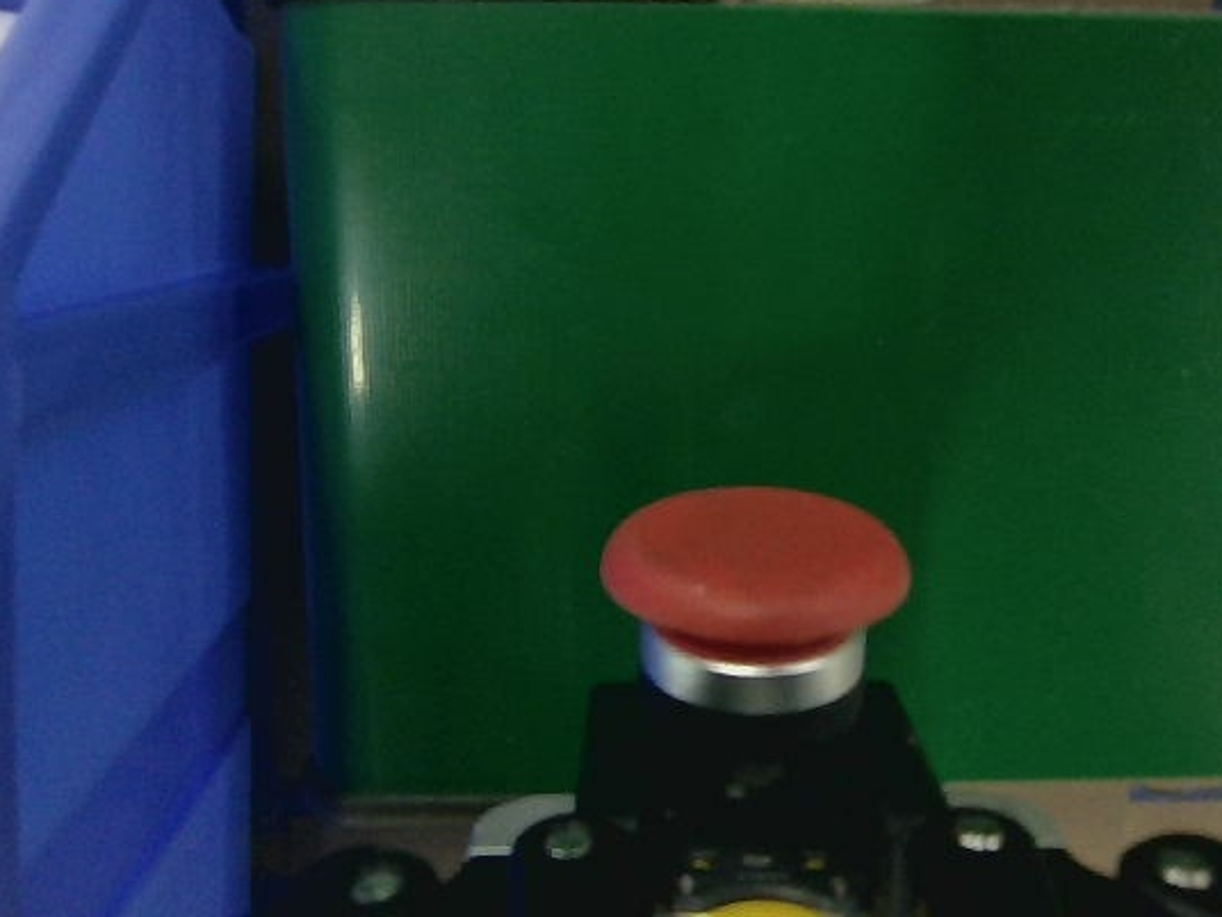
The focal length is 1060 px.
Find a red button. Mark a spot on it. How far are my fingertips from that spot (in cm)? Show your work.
Where the fingertips would meet: pixel (740, 753), depth ~ 16.0 cm
Red button: pixel (739, 573), depth ~ 13.4 cm
Ahead = object depth - fingertip depth = 13.4 - 16.0 = -2.6 cm
Right of the fingertips ~ -0.2 cm
Down from the fingertips ~ -3.2 cm
Total distance = sqrt(ahead**2 + right**2 + down**2) = sqrt((-2.6)**2 + (-0.2)**2 + (-3.2)**2) = 4.1 cm
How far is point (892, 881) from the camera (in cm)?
11.6
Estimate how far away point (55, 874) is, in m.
0.15
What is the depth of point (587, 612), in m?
0.20
